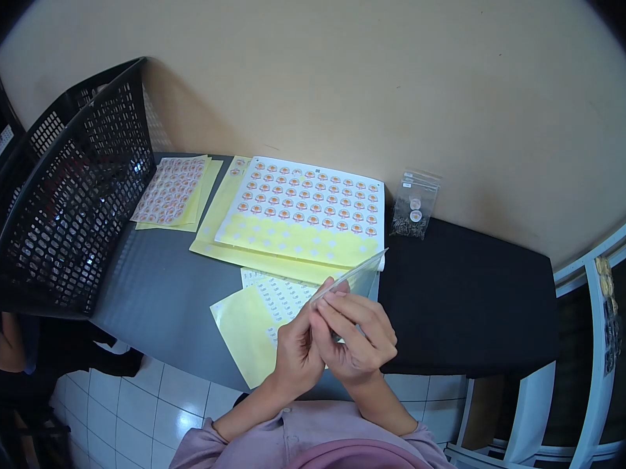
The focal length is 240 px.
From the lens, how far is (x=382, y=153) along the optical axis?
21.46 inches

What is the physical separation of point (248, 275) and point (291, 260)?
0.279 ft

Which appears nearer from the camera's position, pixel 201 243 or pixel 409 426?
pixel 409 426

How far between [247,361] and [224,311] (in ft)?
0.323

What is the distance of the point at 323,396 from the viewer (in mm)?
324

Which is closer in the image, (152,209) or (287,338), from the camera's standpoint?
(287,338)

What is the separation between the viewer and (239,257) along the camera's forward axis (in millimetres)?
442

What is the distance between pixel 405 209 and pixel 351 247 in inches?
7.81

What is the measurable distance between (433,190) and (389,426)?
50.4 cm

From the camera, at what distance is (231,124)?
49.3 centimetres

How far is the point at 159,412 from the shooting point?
34.63 inches

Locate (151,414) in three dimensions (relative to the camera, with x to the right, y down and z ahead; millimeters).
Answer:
(-950, 1041, 861)

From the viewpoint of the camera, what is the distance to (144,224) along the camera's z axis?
464 millimetres

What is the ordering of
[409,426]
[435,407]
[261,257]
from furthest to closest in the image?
[435,407], [261,257], [409,426]

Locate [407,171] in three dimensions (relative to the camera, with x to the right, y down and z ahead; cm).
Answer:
(21.9, -14.7, 51.7)

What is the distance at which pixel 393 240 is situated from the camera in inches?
22.87

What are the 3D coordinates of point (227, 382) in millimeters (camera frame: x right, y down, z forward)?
(-145, 250, 335)

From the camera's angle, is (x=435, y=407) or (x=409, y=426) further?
(x=435, y=407)

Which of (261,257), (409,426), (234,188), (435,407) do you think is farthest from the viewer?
(435,407)

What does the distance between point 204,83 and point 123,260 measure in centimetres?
42.6

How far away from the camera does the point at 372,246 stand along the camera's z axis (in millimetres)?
465

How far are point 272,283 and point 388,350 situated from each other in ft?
0.912

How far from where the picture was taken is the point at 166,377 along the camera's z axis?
3.334ft
